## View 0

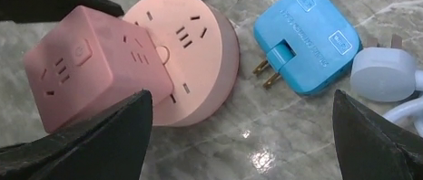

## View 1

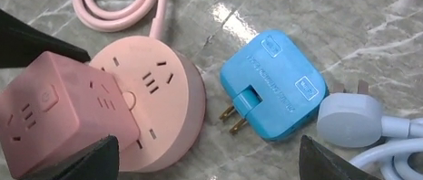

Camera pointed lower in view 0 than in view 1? Yes.
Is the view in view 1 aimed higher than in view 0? Yes.
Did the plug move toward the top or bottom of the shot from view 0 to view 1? Bottom.
